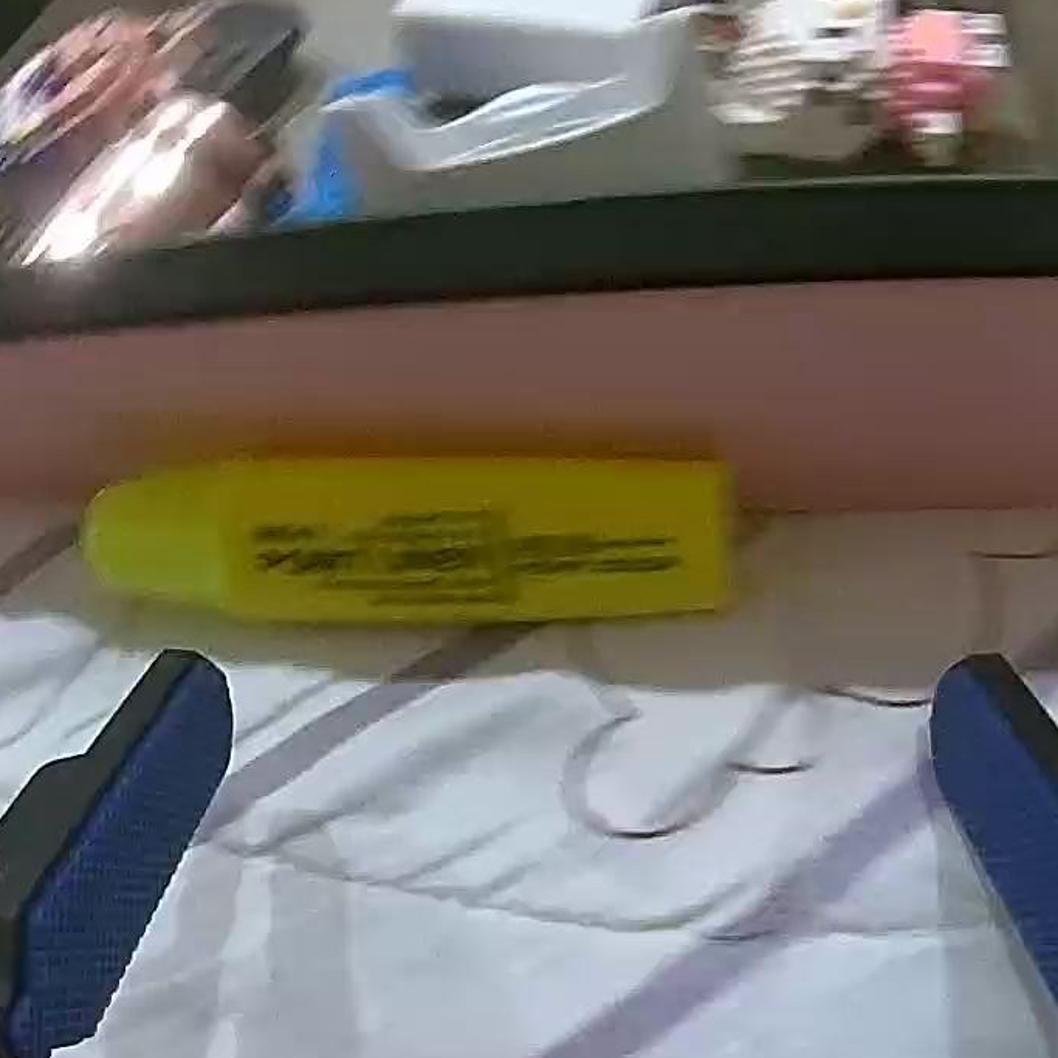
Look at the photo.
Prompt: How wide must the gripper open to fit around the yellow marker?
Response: ~2.3 cm

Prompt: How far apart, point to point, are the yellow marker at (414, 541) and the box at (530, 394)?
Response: ~2.7 cm

